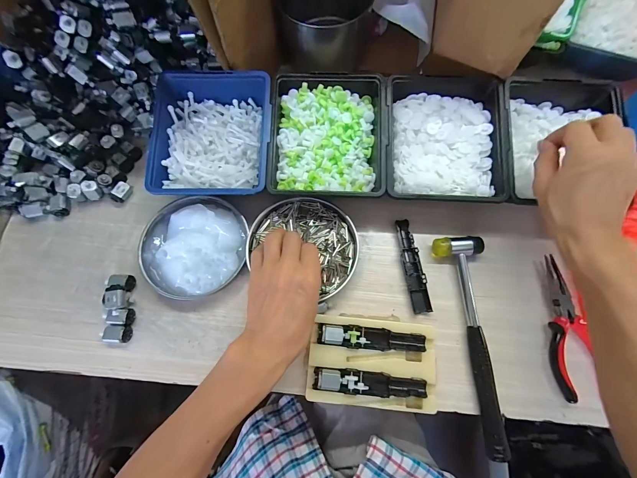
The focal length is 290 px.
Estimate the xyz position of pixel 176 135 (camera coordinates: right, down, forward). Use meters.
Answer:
(-0.185, -0.134, 0.375)

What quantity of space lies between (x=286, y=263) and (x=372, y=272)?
0.128 metres

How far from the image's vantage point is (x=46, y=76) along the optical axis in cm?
38.1

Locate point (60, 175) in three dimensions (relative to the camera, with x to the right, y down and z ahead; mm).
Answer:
(-346, -85, 387)

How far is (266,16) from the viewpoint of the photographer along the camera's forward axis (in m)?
0.399

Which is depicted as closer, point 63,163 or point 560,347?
point 560,347

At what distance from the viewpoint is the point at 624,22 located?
1.348 ft

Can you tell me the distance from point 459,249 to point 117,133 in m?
0.489

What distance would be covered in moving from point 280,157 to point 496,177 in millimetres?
268

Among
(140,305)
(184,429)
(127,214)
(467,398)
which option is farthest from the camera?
(127,214)

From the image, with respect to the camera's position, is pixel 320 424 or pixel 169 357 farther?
pixel 320 424

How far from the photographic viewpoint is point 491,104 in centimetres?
37.2

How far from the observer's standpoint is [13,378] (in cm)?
37.8

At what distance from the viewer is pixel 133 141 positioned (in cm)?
42.8

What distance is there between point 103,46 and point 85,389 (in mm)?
528

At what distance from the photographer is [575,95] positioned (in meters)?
0.408

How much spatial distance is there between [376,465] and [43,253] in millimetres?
493

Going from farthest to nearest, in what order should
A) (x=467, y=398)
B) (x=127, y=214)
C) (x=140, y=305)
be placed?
(x=127, y=214) → (x=140, y=305) → (x=467, y=398)

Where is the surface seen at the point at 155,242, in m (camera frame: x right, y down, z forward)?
(-0.210, 0.005, 0.371)

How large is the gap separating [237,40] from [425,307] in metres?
0.408

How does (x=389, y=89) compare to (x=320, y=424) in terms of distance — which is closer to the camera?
(x=389, y=89)

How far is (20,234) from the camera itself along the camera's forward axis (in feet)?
1.266

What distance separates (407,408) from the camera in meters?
0.306
